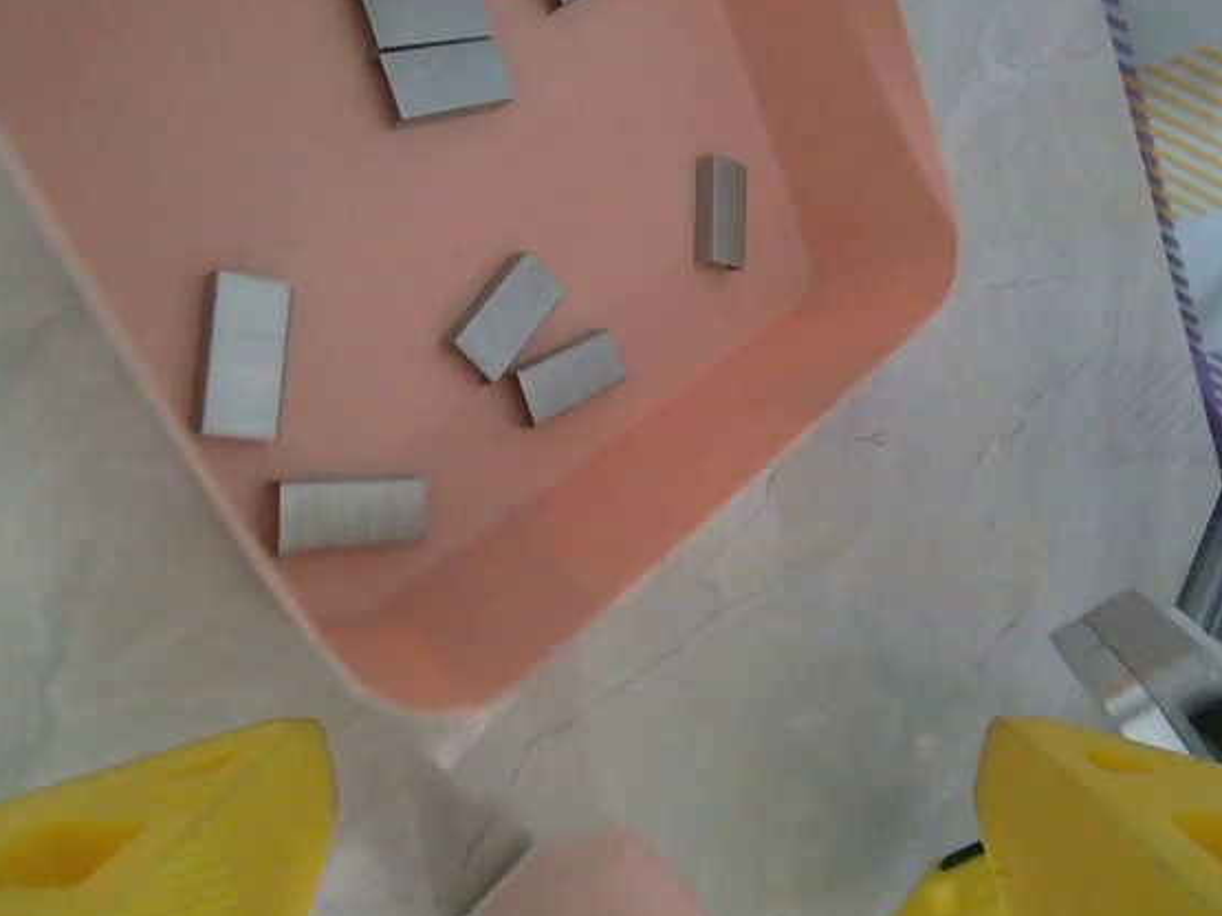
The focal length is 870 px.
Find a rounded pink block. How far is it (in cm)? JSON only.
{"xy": [584, 899], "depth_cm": 11.9}
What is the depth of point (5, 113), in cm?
12.5
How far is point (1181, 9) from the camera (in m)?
0.423
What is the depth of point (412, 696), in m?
0.125
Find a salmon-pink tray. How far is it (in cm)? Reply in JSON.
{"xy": [837, 326], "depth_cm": 21.9}
